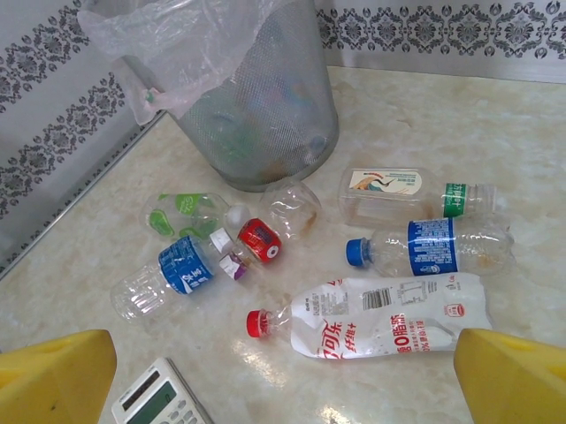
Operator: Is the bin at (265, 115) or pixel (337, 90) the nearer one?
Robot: The bin at (265, 115), I think.
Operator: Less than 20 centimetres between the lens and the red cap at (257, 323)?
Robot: Nope
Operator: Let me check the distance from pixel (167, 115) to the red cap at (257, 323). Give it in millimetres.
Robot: Looks like 561 millimetres.
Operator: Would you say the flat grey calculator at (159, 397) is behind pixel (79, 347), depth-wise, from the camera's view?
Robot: Yep
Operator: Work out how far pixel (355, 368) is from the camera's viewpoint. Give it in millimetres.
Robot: 340 millimetres.
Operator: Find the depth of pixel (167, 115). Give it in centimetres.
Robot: Estimated at 75.8 centimetres.
